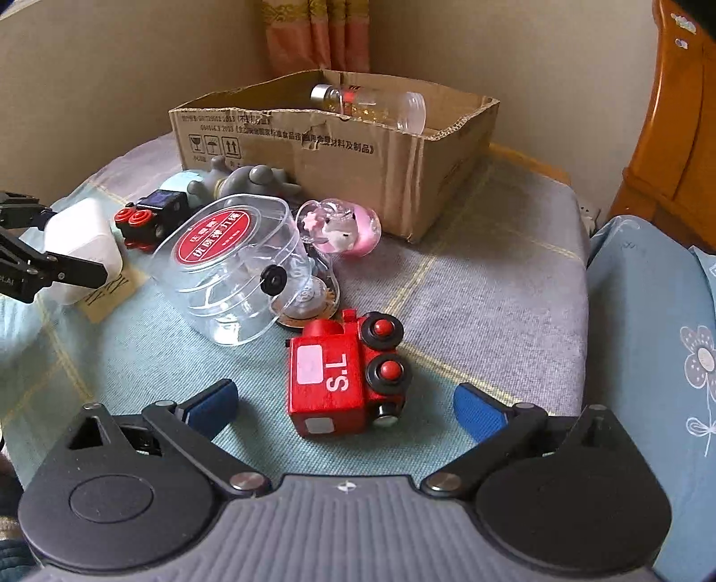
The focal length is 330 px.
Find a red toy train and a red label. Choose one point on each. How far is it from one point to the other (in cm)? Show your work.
Red toy train: pixel (349, 380), depth ≈ 12.3 cm
Red label: pixel (222, 229), depth ≈ 15.7 cm
Gap in the image plane ≈ 9.2 cm
Depth gap = 15.7 - 12.3 = 3.4 cm
Total distance = sqrt(gap in the image plane^2 + depth gap^2) = sqrt(9.2^2 + 3.4^2) = 9.8 cm
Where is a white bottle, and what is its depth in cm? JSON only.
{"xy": [78, 231], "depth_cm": 17.5}
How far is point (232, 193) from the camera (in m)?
0.200
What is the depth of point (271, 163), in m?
0.228
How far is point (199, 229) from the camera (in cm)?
16.5
